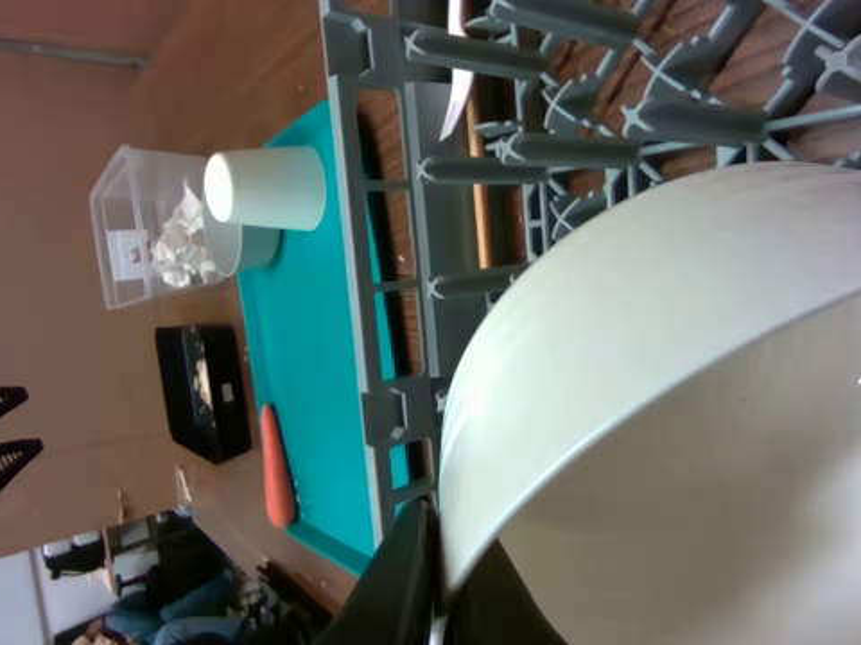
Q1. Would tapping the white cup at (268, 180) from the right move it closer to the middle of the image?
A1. no

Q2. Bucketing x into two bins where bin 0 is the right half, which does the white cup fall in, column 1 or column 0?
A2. column 1

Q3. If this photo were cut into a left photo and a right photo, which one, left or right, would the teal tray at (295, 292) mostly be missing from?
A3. right

